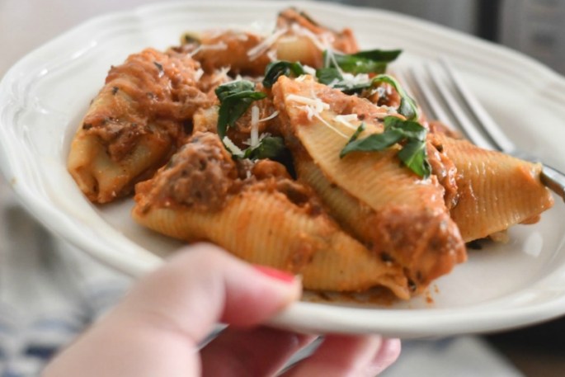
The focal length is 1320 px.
Find the true width of the stuffed pasta shell @ (258, 219). (in centimeters) No need to be exact. Just the number.
Answer:
4
Could you estimate how far the stuffed pasta shell @ (258, 219) is from the camera? (in centimeters) No need to be exact. Just the number.
Answer:
47
how long is the stuffed pasta shell @ (258, 219)
(in centimeters) No need to be exact. Just the number.
Answer:
10
